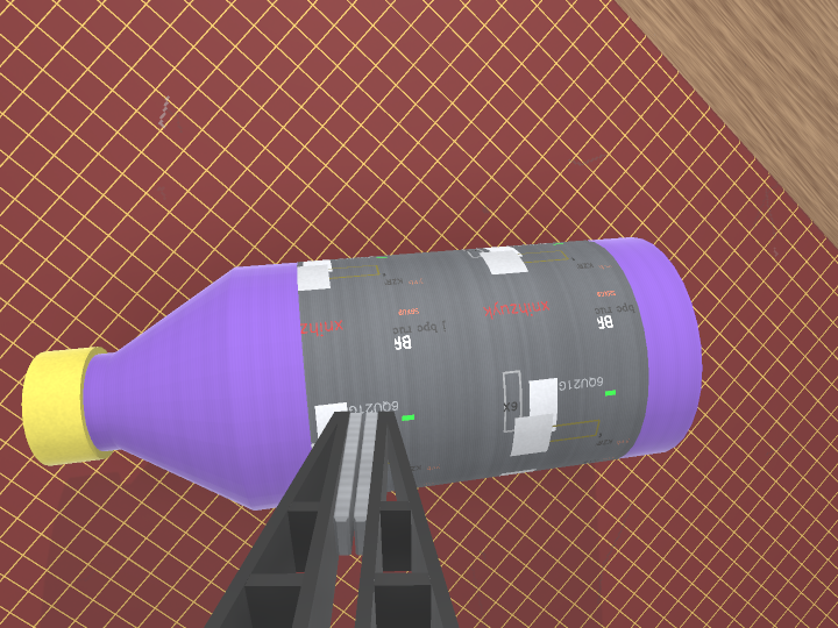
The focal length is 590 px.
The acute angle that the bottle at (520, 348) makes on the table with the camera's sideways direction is 4 deg.
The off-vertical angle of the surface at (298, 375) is 76 deg.
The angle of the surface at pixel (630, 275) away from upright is 45 deg.
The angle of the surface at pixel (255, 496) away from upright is 49 deg.
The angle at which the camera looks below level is 78 deg.
